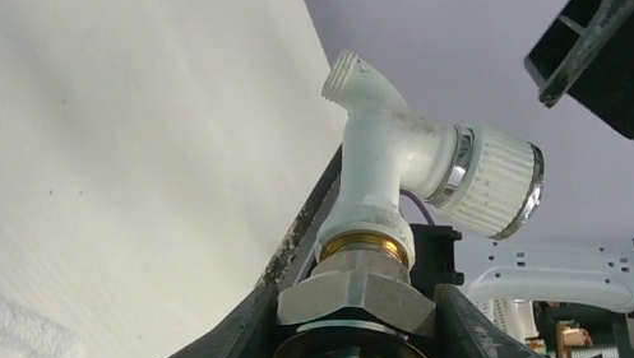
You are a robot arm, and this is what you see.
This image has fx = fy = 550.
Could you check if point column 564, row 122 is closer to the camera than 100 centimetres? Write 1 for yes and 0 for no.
1

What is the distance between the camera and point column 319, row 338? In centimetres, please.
11.5

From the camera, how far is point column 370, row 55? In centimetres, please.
78.0

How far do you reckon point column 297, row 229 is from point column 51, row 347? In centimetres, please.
34.9

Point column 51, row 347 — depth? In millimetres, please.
255

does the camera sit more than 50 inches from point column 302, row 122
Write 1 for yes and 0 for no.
0

